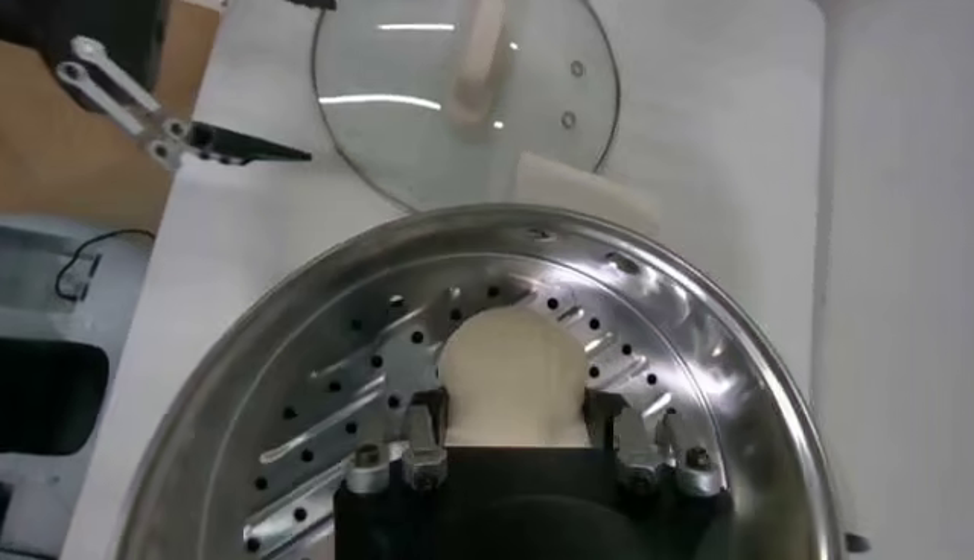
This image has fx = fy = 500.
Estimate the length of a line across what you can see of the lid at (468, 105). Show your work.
Real size ≈ 27.2 cm
Opposite edges: (320, 105), (617, 105)
Size in pixels = 617 − 320 = 297 px
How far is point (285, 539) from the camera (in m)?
0.239
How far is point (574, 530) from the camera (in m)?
0.125
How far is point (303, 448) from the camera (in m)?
0.248
